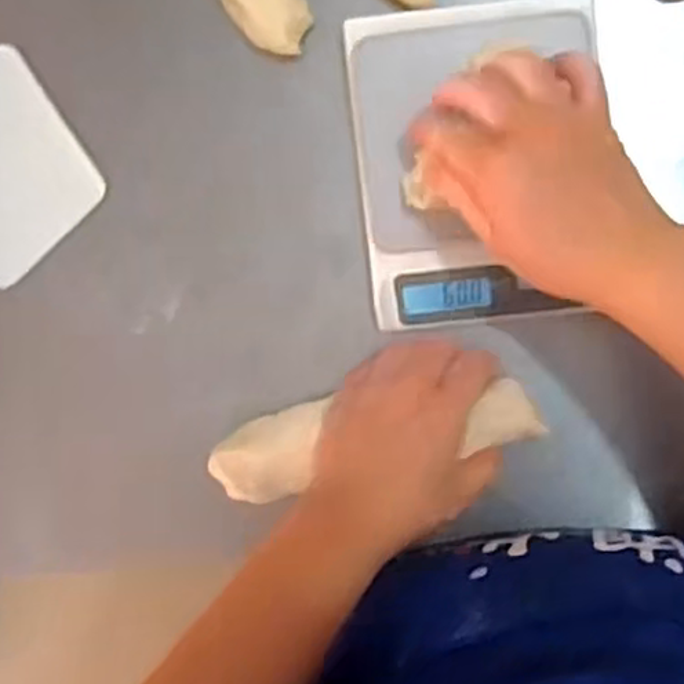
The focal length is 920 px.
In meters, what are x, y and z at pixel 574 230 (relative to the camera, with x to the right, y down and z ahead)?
(0.112, -0.053, 0.436)

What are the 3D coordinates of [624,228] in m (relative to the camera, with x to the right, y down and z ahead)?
(0.133, -0.054, 0.424)

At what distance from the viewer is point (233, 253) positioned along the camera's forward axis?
1.972 feet

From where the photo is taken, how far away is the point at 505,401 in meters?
0.558

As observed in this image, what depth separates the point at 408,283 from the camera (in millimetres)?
564

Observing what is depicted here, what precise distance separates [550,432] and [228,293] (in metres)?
0.226

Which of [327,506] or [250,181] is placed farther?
[250,181]

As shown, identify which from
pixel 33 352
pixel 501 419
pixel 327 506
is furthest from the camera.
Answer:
pixel 33 352

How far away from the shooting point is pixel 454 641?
42.2cm

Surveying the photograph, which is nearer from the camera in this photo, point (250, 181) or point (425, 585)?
point (425, 585)

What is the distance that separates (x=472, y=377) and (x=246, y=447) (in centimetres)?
14.9

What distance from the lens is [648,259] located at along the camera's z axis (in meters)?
0.420

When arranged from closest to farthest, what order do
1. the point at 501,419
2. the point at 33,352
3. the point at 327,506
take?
the point at 327,506
the point at 501,419
the point at 33,352

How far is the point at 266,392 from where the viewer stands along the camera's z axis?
24.15 inches

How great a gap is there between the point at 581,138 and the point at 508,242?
61 millimetres

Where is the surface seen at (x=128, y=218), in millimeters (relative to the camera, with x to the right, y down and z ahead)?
(-132, -77, 599)

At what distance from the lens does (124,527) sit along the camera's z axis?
5.122ft

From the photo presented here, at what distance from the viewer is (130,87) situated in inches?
23.10

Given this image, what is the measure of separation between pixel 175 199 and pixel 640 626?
374 mm

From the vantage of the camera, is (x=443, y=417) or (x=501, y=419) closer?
(x=443, y=417)

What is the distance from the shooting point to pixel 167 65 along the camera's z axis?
58.1cm

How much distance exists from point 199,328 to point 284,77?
167 mm

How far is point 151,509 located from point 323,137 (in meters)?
1.106
